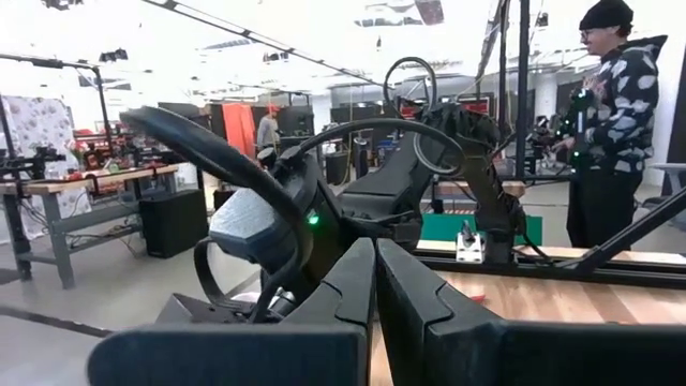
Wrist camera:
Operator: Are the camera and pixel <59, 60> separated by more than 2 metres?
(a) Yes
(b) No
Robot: (a)
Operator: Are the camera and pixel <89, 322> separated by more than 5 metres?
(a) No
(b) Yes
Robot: (a)
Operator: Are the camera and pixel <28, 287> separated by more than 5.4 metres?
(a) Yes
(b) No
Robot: (b)
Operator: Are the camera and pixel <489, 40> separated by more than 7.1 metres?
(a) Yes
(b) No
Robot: (b)
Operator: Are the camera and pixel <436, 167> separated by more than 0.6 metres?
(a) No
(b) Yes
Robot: (a)
